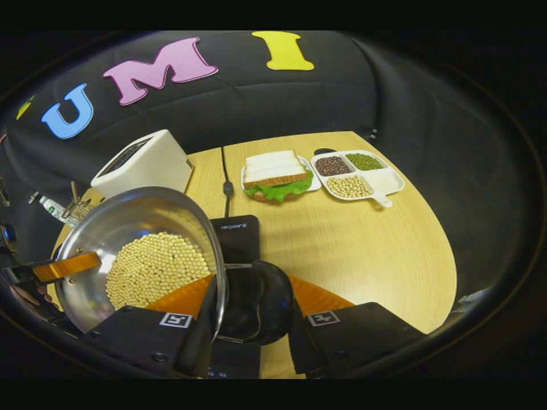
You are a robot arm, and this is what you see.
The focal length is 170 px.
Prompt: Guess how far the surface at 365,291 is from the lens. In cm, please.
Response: 15.4

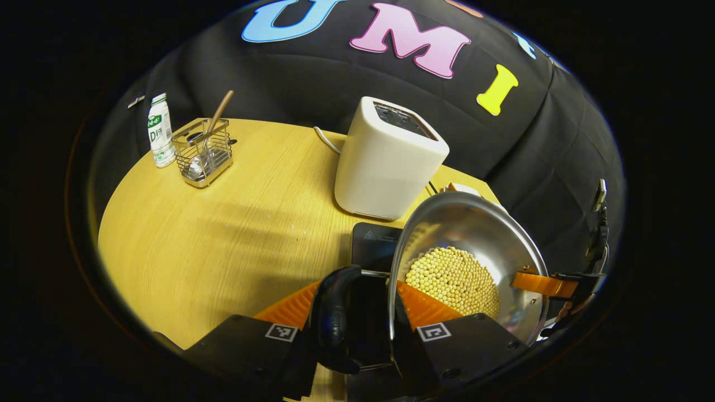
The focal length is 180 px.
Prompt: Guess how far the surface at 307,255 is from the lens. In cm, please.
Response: 22.3

